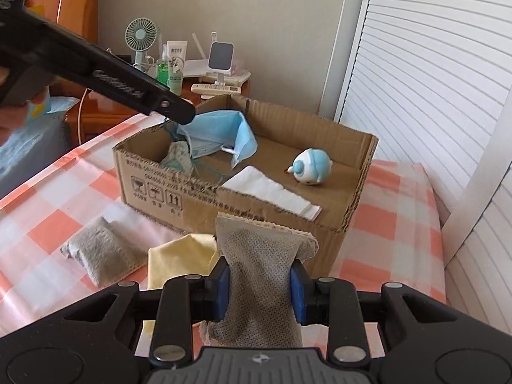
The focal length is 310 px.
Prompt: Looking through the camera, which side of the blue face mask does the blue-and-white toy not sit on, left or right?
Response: left

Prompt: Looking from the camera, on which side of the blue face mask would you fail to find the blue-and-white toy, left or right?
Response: left

